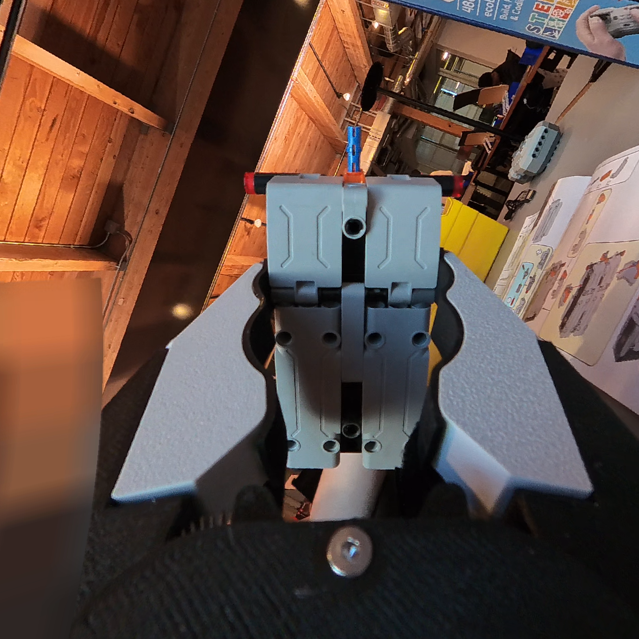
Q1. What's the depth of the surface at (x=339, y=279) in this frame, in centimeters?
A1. 12.6

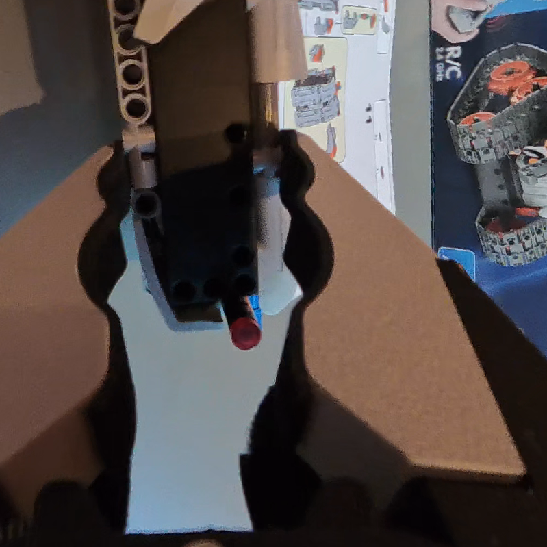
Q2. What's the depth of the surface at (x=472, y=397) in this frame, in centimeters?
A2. 7.7

